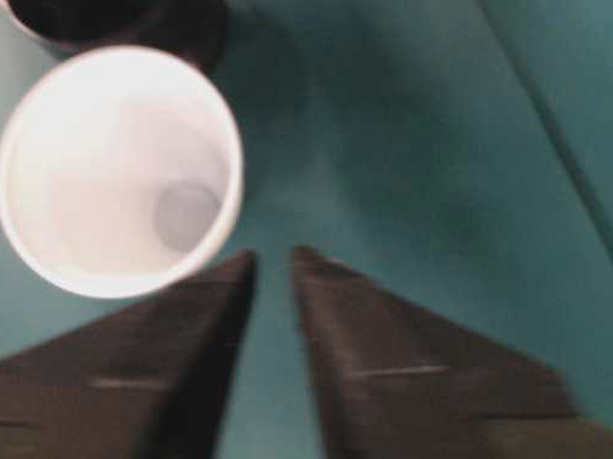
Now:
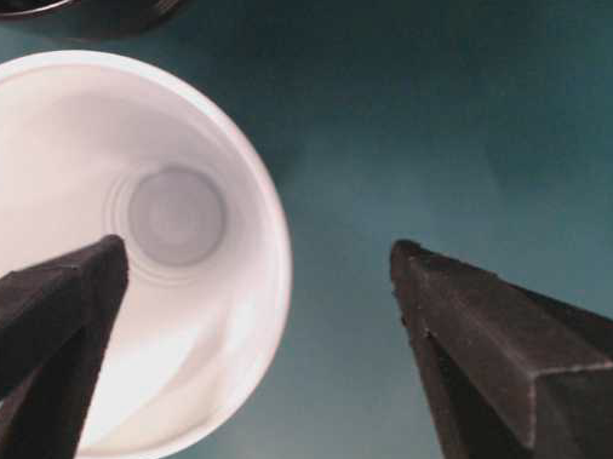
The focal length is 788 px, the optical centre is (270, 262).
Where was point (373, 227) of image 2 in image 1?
[322, 213]
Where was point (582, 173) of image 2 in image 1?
[464, 168]
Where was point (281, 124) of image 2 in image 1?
[258, 147]
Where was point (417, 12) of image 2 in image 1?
[345, 73]
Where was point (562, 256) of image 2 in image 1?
[457, 226]
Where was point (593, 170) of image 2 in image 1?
[471, 166]
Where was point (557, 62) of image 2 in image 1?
[439, 98]
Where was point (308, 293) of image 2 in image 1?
[278, 262]
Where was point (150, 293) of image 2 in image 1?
[166, 264]
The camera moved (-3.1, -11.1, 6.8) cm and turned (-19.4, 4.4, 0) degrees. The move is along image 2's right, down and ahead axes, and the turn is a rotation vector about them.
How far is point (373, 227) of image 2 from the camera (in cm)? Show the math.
Same point in image 1: (322, 213)
Lens distortion: small
With the camera's turn undone = (322, 213) rotated by (19.4, -4.4, 0) degrees = (263, -71)
Disparity in y = -71 - 227 = -298 px
Pixels from centre = -71 - 262 = -333 px
Depth = (focal length * move down - pixels from centre * move ahead) / disparity = (788 * (-11.1) - (-333) * 6.8) / (-298) = (-8746.8 - (-2264.4)) / (-298) = -6482.4 / (-298) = 21.8 cm
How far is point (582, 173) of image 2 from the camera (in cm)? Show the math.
Same point in image 1: (464, 168)
Lens distortion: small
With the camera's turn undone = (464, 168) rotated by (19.4, -4.4, 0) degrees = (417, -122)
Disparity in y = -122 - 173 = -295 px
Pixels from centre = -122 - 262 = -384 px
Depth = (focal length * move down - pixels from centre * move ahead) / disparity = (788 * (-11.1) - (-384) * 6.8) / (-295) = (-8746.8 - (-2611.2)) / (-295) = -6135.6 / (-295) = 20.8 cm
